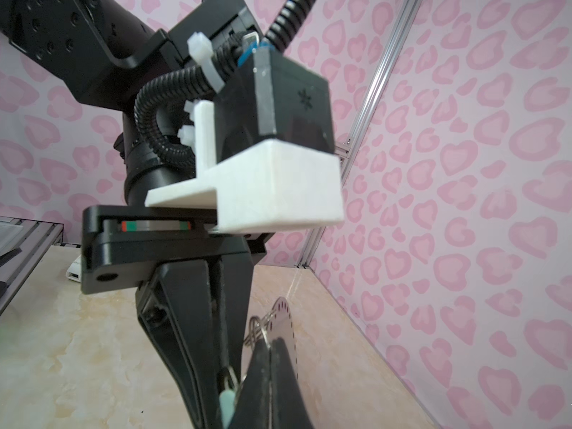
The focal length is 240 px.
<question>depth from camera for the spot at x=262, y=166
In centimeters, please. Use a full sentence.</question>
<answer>Along the camera's viewing axis, the spot at x=262, y=166 is 6.1cm out.</answer>
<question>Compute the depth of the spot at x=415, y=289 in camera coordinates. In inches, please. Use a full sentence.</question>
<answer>The spot at x=415, y=289 has a depth from the camera of 22.9in.</answer>
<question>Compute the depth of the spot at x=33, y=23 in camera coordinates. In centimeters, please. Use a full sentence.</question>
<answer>The distance between the lens and the spot at x=33, y=23 is 13.2cm.</answer>
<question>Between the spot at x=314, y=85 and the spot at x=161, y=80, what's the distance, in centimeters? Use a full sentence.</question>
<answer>The real-world distance between the spot at x=314, y=85 and the spot at x=161, y=80 is approximately 6.9cm.</answer>
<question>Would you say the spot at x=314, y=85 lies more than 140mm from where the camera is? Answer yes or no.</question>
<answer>No</answer>
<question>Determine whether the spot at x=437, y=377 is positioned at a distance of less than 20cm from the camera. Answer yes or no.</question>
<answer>No</answer>
